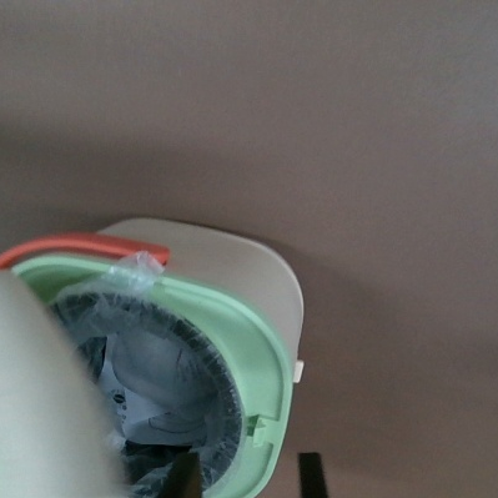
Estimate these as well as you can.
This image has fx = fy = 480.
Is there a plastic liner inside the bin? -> Yes, there is.
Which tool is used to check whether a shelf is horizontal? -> A spirit level.
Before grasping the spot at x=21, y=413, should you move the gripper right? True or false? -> false
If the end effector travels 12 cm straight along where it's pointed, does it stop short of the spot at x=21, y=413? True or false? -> false
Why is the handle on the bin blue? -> The handle isn't blue; it is orange-red.
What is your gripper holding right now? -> Your gripper doesn't appear to be holding anything; there is nothing between its dark fingertips but a view of the bin and floor.
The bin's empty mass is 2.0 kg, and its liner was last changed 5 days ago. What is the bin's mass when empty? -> The bin's empty mass is 2.0 kg.
